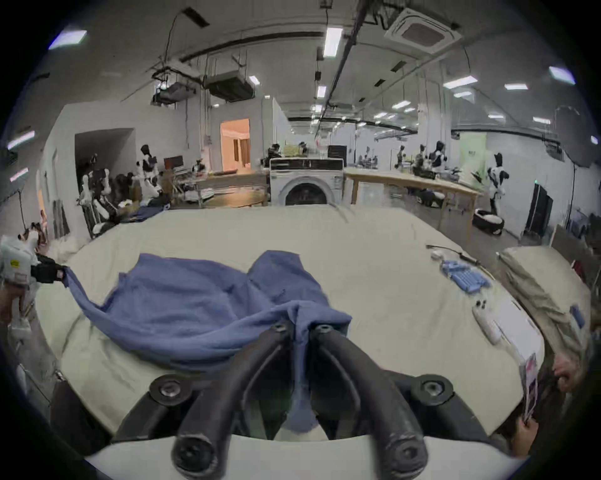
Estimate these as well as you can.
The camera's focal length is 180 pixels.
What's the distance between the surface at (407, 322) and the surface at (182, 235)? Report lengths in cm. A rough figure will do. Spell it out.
eighty-four centimetres
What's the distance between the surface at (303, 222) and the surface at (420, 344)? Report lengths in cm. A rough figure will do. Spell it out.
sixty-five centimetres
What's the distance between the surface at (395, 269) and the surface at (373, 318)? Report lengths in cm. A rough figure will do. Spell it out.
twenty-one centimetres
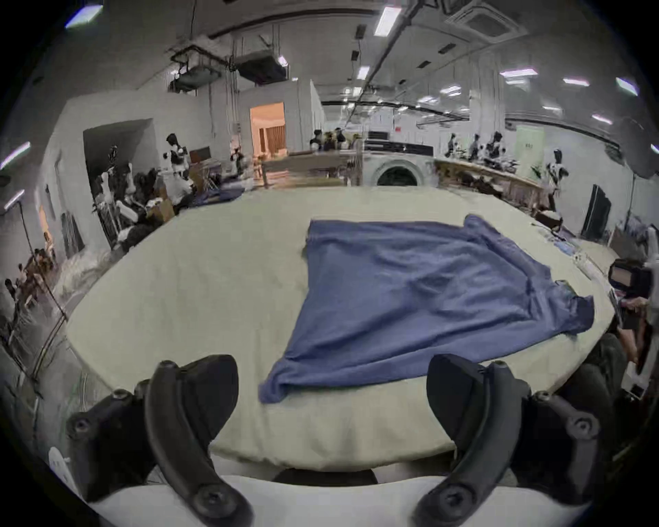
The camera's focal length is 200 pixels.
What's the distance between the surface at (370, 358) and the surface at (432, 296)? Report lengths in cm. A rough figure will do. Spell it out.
fifteen centimetres
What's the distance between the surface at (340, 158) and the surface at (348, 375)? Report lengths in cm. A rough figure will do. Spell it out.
one hundred fifty-six centimetres
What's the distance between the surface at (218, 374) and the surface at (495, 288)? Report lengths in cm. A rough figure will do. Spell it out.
forty-four centimetres
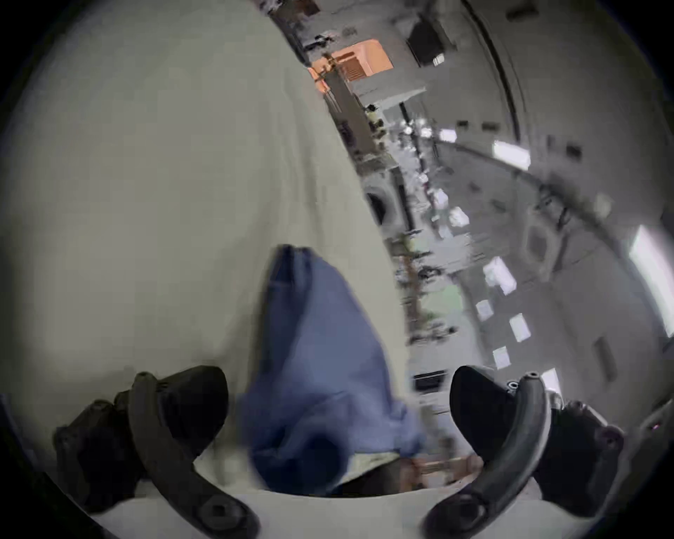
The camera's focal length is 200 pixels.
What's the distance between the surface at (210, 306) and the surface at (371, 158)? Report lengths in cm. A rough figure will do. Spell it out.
one hundred fifty-three centimetres
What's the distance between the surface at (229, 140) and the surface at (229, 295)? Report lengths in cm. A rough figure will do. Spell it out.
twelve centimetres
